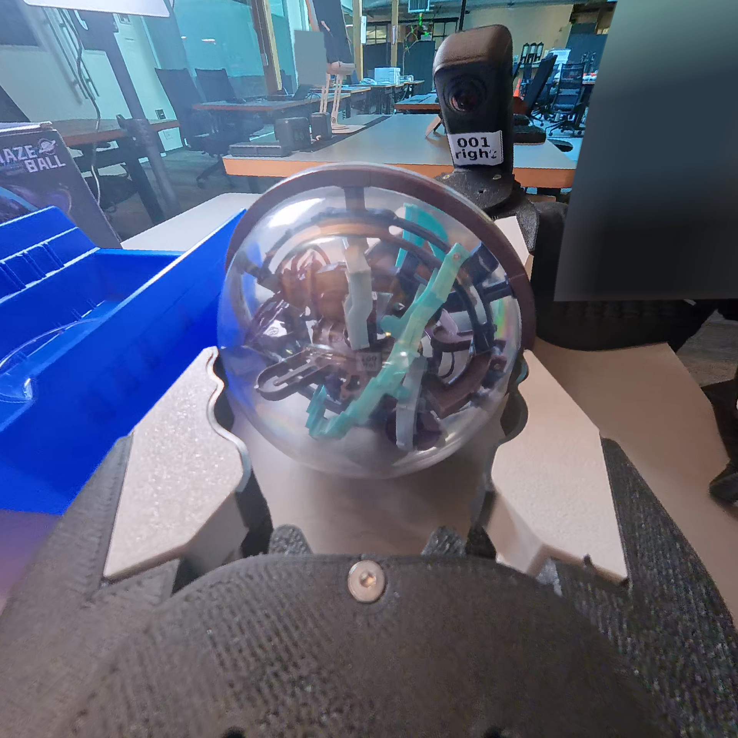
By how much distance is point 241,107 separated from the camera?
8.498 feet

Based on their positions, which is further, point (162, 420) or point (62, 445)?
point (62, 445)

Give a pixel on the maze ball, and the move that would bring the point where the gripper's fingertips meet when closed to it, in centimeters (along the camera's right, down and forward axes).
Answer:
(373, 319), offset (0.2, -0.4, -3.5)

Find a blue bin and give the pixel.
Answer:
(100,319)

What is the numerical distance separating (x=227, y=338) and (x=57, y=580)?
0.090 m

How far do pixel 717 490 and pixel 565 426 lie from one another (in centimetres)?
19.9

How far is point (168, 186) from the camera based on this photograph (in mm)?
643

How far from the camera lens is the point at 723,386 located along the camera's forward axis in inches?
10.19

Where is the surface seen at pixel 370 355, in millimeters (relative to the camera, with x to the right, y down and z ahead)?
(1, -5, 119)

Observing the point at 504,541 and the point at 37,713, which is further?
the point at 504,541

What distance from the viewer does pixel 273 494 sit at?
20.1 centimetres

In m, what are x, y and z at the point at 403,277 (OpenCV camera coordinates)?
(0.013, -0.035, 0.117)

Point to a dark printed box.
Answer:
(48,175)

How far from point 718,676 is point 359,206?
135 millimetres

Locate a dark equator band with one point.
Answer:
(471, 207)

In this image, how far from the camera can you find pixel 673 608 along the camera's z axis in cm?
5.1

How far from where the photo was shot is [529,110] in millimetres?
2435

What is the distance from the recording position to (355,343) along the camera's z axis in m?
0.117

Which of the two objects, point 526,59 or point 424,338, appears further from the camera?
point 526,59

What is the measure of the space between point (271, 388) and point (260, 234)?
61mm

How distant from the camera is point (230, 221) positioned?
0.942ft
